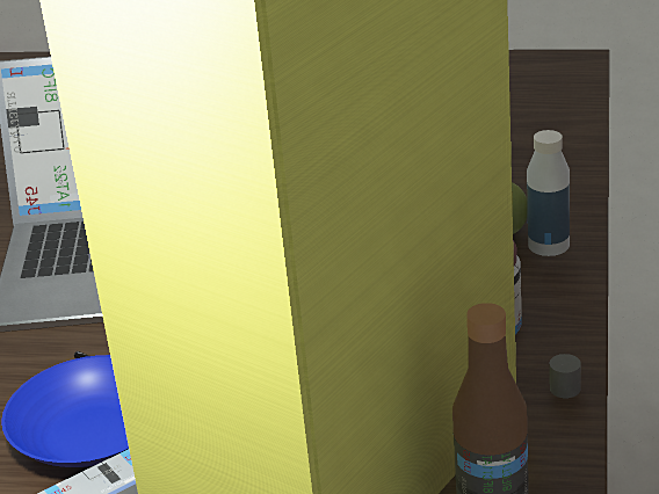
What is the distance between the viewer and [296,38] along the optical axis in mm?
961

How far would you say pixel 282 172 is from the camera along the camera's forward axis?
99.1 centimetres

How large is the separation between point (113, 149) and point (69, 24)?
9.7 centimetres

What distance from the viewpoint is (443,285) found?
1.221 m

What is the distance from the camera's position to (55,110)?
68.08 inches

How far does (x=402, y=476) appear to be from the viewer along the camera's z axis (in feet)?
4.090

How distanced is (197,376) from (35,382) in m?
0.354

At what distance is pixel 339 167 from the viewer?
1.044 meters

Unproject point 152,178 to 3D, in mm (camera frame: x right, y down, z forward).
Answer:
(-127, -50, 1065)

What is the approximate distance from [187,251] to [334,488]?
0.745ft

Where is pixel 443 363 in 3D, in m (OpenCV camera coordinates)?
(0.097, 0.099, 1.257)

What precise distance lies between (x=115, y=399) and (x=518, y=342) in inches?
15.96

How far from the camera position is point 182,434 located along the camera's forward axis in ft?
3.948

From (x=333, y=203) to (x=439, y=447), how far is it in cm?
33.1

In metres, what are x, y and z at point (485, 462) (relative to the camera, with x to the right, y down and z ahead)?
(0.125, 0.172, 1.182)

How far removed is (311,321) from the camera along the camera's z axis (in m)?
1.066

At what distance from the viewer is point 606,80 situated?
1.967 metres
